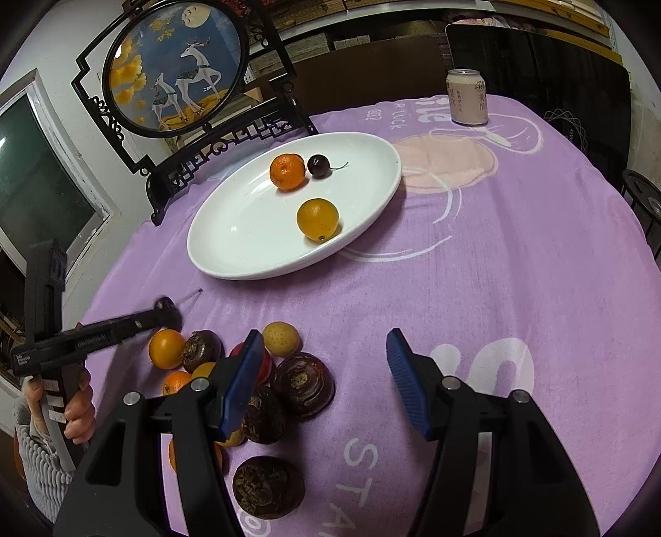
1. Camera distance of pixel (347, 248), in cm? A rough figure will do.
About 22 cm.
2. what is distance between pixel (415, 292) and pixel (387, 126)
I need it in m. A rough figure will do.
About 0.33 m.
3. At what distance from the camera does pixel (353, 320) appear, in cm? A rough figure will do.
About 18 cm.
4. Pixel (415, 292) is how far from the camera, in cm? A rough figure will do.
About 17 cm.
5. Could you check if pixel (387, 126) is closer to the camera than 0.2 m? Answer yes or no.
No.
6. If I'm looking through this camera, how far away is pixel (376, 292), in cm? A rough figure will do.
About 18 cm.
